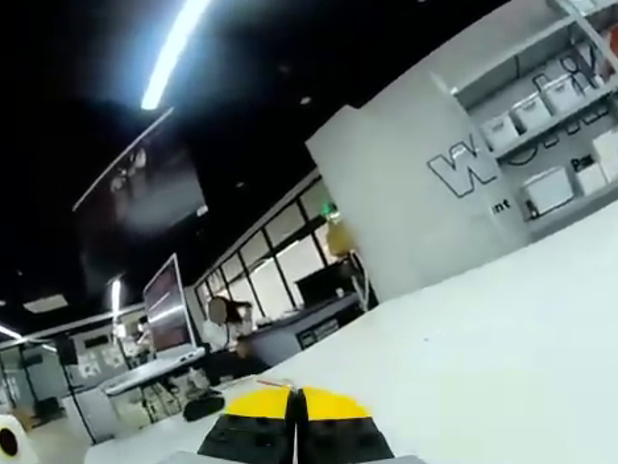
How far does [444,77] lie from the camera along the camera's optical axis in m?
2.267

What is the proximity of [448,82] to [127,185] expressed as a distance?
2.834m

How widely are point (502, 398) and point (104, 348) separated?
6.001m

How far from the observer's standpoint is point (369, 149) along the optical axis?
2876mm

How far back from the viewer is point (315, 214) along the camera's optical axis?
13.629 ft

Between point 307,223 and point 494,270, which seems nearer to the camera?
point 494,270

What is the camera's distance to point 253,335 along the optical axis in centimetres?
240.6

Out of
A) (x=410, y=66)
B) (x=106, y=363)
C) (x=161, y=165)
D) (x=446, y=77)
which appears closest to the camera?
(x=161, y=165)

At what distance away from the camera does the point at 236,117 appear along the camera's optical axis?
257.6 centimetres

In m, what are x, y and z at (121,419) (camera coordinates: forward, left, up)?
(2.509, 2.523, -2.505)

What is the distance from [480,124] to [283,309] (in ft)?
13.263

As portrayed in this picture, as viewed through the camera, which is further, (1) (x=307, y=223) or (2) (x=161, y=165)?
(1) (x=307, y=223)

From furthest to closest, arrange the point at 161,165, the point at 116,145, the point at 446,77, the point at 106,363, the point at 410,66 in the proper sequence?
1. the point at 106,363
2. the point at 410,66
3. the point at 446,77
4. the point at 116,145
5. the point at 161,165

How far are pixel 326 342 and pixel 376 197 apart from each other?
7.396 ft

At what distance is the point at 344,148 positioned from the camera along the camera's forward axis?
3.039 meters

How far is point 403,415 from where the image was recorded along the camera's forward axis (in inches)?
9.23

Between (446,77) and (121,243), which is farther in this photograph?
(446,77)

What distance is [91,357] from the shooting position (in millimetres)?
3711

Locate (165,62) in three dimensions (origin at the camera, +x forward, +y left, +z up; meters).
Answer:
(1.379, 0.878, 1.121)

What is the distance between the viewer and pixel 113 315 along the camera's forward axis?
14.689ft

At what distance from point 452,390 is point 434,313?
15.63 inches

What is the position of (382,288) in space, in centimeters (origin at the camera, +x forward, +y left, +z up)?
(287.9, -79.5, -58.5)

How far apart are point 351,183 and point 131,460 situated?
300.1 cm
